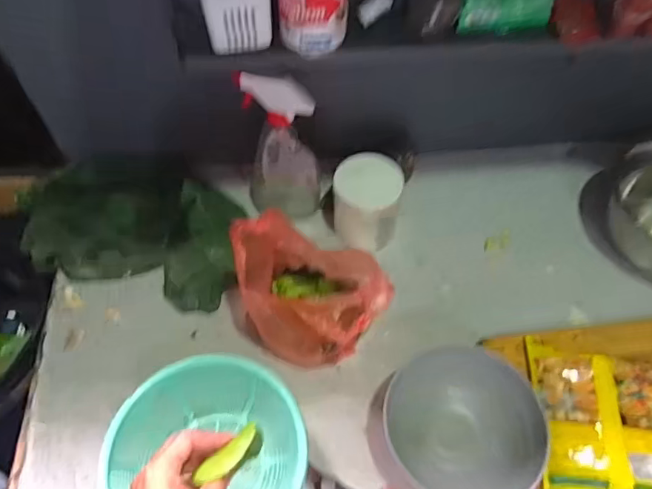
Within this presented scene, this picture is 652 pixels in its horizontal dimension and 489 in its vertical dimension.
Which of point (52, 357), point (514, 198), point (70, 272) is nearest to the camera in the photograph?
point (52, 357)

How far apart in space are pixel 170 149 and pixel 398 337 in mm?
437

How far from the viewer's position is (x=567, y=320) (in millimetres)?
644

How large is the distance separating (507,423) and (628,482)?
131mm

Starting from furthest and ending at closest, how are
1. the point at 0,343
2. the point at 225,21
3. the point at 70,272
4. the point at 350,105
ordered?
the point at 0,343 > the point at 350,105 > the point at 70,272 > the point at 225,21

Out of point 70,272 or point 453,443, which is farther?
point 70,272

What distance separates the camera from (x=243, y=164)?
77.1 cm

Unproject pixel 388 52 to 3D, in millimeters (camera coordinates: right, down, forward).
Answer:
(96, -295, 765)

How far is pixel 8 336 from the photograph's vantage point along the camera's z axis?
1.026 metres

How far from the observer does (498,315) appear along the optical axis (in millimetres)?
660

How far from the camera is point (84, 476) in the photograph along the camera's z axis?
53.6 cm

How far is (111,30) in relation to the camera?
0.672 meters

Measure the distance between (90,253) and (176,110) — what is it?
0.786 feet

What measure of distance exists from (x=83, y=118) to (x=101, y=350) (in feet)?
1.080

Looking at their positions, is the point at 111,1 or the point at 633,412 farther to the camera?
the point at 111,1

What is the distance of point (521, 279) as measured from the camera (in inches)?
26.79

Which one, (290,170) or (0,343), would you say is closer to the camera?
(290,170)

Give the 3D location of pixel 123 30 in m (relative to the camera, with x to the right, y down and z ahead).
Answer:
(-0.271, -0.287, 0.674)

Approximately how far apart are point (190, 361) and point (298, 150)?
0.314m

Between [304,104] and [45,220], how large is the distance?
1.317 feet

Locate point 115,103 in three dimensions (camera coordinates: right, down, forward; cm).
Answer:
(-29.9, -20.1, 71.7)

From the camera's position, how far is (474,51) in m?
0.718

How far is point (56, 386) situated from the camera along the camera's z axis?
1.903ft
